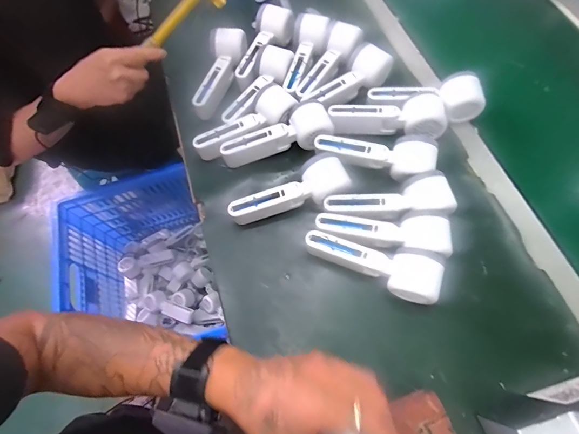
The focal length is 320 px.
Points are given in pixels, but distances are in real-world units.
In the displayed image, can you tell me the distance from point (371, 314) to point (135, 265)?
84.2cm

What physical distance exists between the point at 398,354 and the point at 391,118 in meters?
0.320

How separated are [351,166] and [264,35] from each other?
0.925 ft

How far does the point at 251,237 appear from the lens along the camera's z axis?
450mm

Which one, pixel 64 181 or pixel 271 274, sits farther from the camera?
pixel 64 181

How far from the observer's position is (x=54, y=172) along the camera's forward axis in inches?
49.41

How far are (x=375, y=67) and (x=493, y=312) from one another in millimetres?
384

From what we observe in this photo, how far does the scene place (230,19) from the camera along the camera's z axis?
25.99 inches

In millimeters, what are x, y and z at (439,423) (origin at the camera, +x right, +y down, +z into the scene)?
(150, 206, 320)

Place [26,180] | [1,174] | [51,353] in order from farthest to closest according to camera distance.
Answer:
[26,180] > [1,174] > [51,353]

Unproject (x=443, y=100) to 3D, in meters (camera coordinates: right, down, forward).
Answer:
(0.227, -0.172, 0.474)

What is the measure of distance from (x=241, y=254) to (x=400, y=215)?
0.712ft

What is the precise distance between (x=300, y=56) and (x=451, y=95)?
23.9cm

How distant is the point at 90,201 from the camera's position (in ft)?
2.794

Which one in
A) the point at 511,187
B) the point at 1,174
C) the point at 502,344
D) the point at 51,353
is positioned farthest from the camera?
the point at 1,174

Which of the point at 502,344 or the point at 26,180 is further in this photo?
the point at 26,180

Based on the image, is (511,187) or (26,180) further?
(26,180)

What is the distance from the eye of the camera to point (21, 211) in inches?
46.06

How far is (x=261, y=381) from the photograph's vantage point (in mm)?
282

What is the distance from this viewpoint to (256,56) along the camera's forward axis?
513 mm

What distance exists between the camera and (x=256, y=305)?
0.413 m

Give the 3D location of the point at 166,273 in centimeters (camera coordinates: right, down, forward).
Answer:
(-40.8, 18.8, 106.0)

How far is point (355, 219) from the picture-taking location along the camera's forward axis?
1.347 ft
